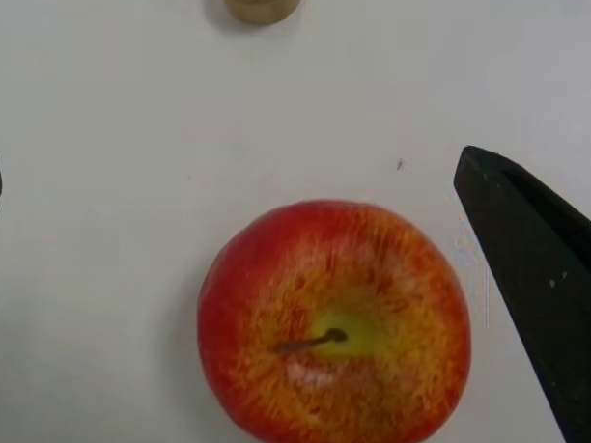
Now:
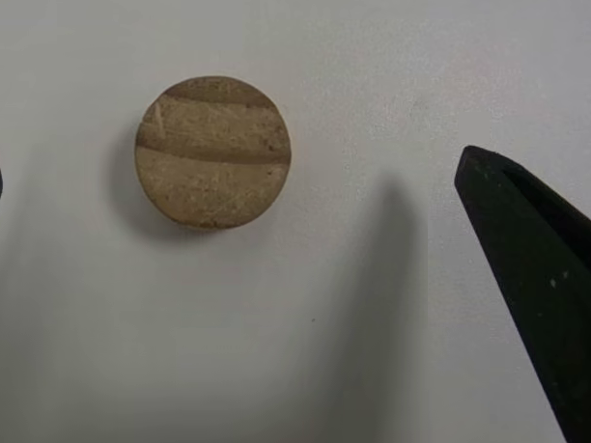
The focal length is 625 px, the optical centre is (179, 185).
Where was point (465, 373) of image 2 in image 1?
[419, 104]
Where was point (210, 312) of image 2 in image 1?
[261, 72]
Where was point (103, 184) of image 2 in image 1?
[202, 3]
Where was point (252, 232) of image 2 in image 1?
[288, 26]
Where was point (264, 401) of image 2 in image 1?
[292, 122]
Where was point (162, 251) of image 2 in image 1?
[234, 39]
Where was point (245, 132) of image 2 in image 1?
out of view
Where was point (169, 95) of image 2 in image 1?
out of view
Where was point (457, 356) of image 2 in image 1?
[414, 94]
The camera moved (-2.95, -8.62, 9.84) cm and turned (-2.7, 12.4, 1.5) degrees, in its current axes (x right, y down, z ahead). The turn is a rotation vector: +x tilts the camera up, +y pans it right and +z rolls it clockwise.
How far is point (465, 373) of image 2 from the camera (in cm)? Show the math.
Match in image 1: (419, 104)
Lens distortion: small
Corrected for the turn = (419, 104) rotated by (2.7, -12.4, -1.5) degrees = (272, 75)
Shift in y = 75 - 373 = -298 px
Pixels from centre = 75 - 185 = -110 px
Depth = (focal length * move down - pixels from centre * move ahead) / shift = (625 * (-8.62) - (-110) * 9.84) / (-298) = (-5387.5 - (-1082.4)) / (-298) = -4305.1 / (-298) = 14.4 cm
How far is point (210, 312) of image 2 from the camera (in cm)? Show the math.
Match in image 1: (261, 72)
Lens distortion: small
Corrected for the turn = (261, 72) rotated by (2.7, -12.4, -1.5) degrees = (122, 41)
Shift in y = 41 - 312 = -271 px
Pixels from centre = 41 - 185 = -144 px
Depth = (focal length * move down - pixels from centre * move ahead) / shift = (625 * (-8.62) - (-144) * 9.84) / (-271) = (-5387.5 - (-1416.96)) / (-271) = -3970.54 / (-271) = 14.7 cm
